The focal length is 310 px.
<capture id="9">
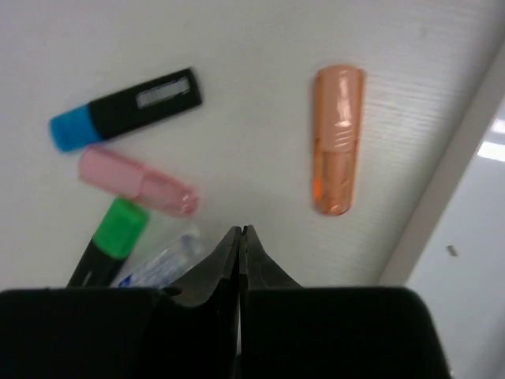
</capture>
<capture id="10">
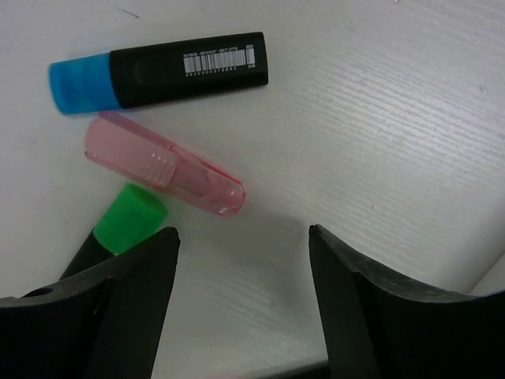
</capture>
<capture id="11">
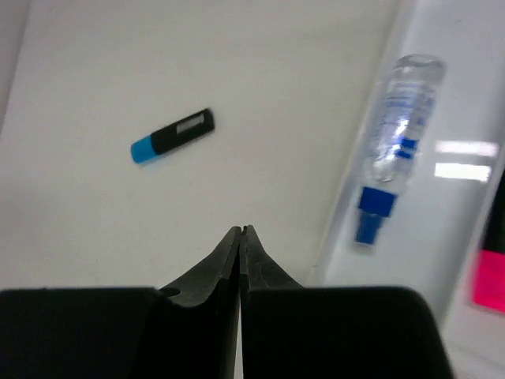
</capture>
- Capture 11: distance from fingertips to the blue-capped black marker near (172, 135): 0.199m.
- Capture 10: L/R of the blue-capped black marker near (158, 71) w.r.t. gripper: Left.
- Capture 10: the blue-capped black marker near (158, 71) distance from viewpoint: 0.142m.
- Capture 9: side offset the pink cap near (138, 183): Left 0.069m.
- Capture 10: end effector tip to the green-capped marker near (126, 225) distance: 0.059m.
